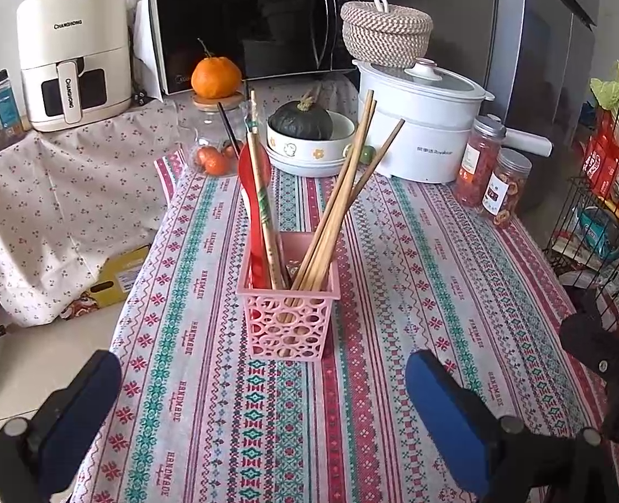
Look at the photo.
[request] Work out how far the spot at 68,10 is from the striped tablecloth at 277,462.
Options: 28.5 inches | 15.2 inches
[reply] 28.5 inches
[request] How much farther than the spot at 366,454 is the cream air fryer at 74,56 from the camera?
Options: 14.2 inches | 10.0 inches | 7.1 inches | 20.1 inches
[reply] 7.1 inches
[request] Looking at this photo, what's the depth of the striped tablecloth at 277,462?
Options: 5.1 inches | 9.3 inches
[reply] 9.3 inches
